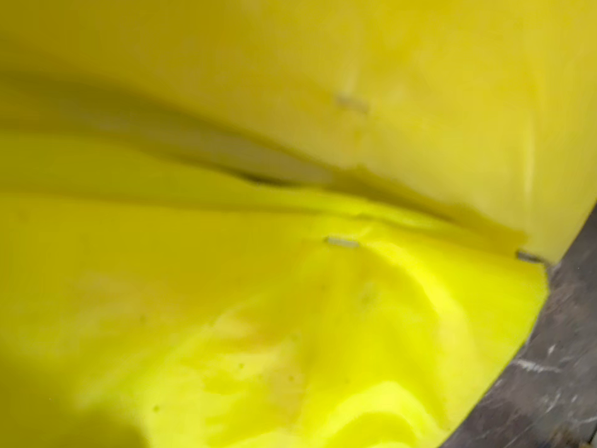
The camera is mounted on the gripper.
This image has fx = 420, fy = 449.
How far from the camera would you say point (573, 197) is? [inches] 8.2 in
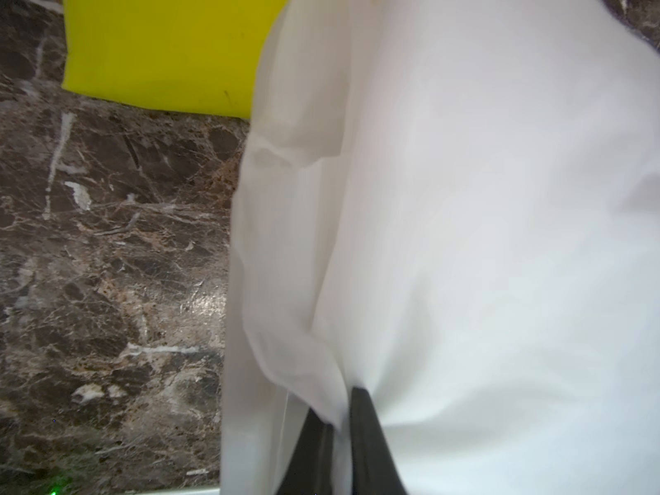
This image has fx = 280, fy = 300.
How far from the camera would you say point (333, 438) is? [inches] 3.1 in
